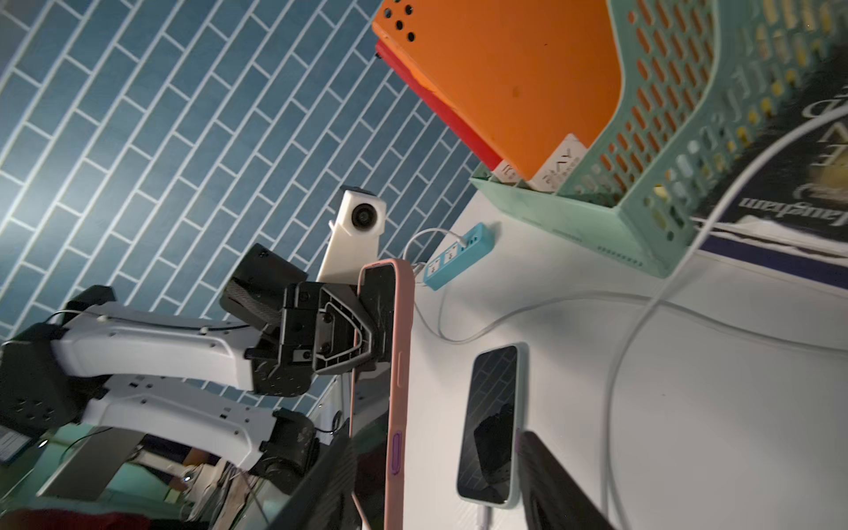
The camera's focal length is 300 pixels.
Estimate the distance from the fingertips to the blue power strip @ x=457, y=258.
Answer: around 44.2 cm
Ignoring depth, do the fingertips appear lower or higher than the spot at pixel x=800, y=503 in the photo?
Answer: higher
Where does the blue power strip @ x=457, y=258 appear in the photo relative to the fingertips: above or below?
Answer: above
